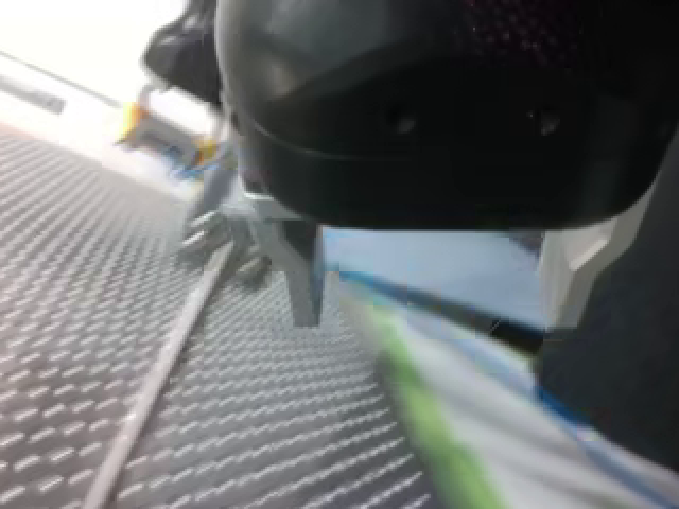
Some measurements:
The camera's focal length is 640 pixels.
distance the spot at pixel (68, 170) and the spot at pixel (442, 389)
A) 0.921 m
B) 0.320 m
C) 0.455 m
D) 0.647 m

C)

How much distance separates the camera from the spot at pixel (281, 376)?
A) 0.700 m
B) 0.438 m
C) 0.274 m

B)

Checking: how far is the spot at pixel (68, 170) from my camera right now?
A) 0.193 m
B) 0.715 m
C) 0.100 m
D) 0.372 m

B)

